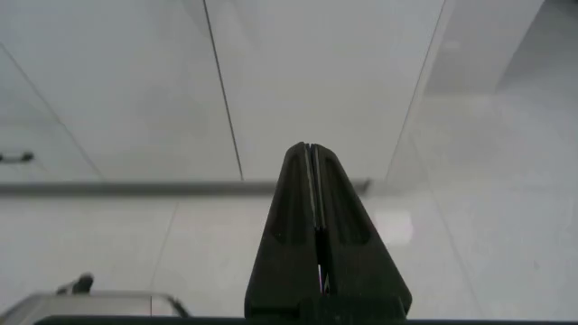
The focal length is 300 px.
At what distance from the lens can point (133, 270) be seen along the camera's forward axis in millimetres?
755

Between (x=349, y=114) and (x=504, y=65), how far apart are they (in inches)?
35.75

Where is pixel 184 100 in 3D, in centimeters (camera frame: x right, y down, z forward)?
(-22.4, -13.3, 64.4)

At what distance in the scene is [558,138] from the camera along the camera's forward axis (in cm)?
101.8

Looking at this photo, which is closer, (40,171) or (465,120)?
(40,171)

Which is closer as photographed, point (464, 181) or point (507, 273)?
point (507, 273)

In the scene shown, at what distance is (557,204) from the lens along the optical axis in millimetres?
850

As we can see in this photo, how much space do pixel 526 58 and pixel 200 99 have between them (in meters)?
1.518

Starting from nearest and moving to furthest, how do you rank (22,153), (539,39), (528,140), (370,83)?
(370,83), (22,153), (528,140), (539,39)

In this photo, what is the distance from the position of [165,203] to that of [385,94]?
0.682 meters

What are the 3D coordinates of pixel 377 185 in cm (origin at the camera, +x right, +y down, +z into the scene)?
(27.8, 7.3, 90.9)

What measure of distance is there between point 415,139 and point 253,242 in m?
0.660

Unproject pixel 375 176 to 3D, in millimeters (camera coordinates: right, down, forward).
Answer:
(251, 42, 846)

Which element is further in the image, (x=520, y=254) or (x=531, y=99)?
(x=531, y=99)

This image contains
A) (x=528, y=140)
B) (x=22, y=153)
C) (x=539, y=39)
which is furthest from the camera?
(x=539, y=39)

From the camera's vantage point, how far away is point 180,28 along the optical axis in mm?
527

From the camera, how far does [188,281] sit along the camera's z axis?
2.397ft

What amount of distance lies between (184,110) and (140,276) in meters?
0.436

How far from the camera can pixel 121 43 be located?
0.547 meters

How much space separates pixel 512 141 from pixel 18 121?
4.730ft

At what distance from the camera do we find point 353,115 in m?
0.679

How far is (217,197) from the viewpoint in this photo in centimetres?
89.3

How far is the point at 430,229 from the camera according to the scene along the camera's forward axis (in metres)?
0.805
